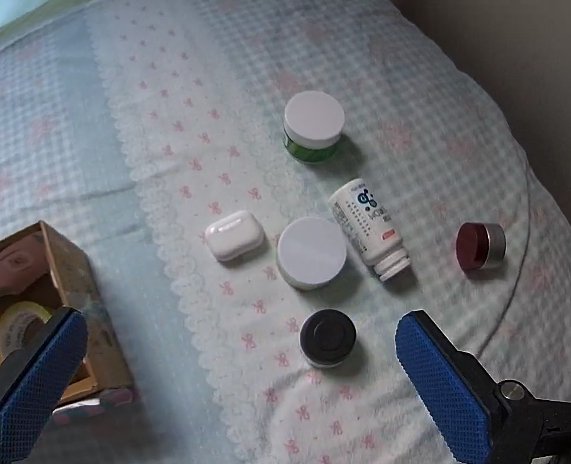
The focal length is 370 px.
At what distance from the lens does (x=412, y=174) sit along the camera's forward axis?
0.433 m

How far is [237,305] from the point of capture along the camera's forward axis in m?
0.377

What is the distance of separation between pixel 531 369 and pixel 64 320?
1.559 feet

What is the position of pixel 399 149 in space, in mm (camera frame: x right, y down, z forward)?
(146, -102, 443)

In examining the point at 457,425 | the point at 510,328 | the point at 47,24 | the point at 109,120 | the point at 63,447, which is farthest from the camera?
the point at 47,24

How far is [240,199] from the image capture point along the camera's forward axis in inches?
16.31

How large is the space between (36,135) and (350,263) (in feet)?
1.494

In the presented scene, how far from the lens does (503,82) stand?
0.585m

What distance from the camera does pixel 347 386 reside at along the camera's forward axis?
0.350 m

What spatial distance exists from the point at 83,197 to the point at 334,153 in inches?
12.30

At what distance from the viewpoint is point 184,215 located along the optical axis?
40.4 centimetres

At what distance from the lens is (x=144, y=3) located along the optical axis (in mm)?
511

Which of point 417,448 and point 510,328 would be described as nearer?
point 417,448

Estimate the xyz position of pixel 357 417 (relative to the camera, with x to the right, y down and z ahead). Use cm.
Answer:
(7.8, 19.0, 33.8)

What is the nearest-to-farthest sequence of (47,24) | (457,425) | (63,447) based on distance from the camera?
(457,425), (63,447), (47,24)

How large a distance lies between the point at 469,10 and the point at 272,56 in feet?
1.455

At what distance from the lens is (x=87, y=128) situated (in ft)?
1.405

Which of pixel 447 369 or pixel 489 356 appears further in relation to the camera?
pixel 489 356

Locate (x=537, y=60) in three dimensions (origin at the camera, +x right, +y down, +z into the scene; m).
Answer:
(0.460, -0.288, 0.485)

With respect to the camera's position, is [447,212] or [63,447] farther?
[447,212]

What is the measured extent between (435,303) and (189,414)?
0.286 meters

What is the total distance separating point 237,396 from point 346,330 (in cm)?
12.8

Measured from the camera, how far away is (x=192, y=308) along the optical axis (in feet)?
1.227
